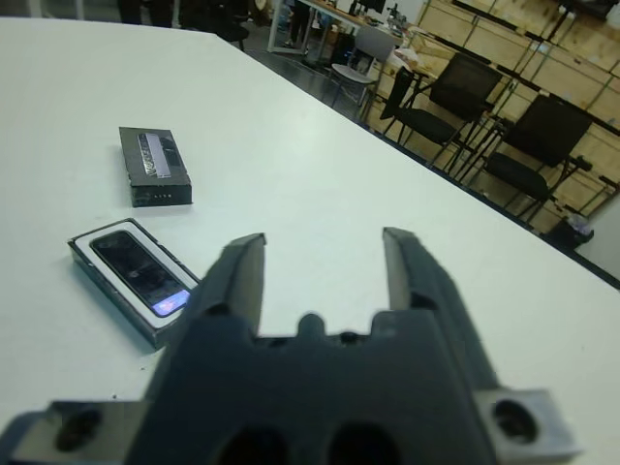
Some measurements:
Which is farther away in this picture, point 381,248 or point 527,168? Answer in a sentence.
I think point 527,168.
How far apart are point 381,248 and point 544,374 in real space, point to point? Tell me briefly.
Estimated: 0.7 ft.
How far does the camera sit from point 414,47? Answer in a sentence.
I'd estimate 8.7 ft.
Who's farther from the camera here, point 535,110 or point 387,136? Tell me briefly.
Point 387,136.
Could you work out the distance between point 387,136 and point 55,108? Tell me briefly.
roughly 8.8 ft
